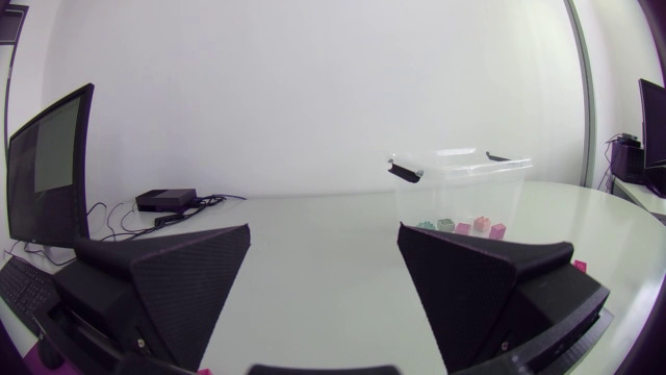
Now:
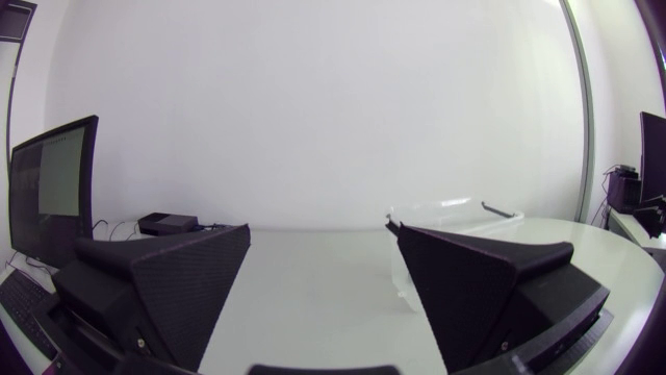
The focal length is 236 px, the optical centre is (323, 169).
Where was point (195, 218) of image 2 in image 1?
[193, 190]
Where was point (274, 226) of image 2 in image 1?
[273, 193]
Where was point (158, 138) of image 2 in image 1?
[154, 113]
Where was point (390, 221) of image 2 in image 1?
[394, 165]
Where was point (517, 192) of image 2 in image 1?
[520, 155]
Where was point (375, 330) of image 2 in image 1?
[384, 283]
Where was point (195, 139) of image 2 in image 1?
[191, 110]
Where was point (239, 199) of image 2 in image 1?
[237, 167]
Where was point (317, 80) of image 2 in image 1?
[312, 43]
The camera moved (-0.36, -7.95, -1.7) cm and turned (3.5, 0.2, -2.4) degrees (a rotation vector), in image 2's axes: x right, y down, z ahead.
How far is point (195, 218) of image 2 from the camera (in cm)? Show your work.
In image 1: (193, 190)
Lens distortion: too large to triangulate
Depth by eye ≈ 78.4 cm
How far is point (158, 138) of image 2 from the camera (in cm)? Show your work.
In image 1: (154, 113)
Lens distortion: too large to triangulate
Depth by eye ≈ 79.4 cm
